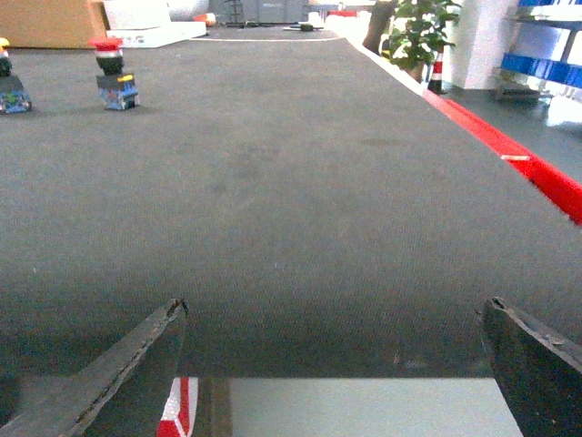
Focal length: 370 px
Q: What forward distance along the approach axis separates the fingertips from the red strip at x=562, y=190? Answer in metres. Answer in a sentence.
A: In the pointing direction, the distance still to close between the jaws and the red strip at x=562, y=190 is 0.197 metres.
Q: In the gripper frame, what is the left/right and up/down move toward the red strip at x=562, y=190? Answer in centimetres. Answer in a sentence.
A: The alignment correction needed for the red strip at x=562, y=190 in the gripper frame is 20.5 centimetres right and 5.2 centimetres down.
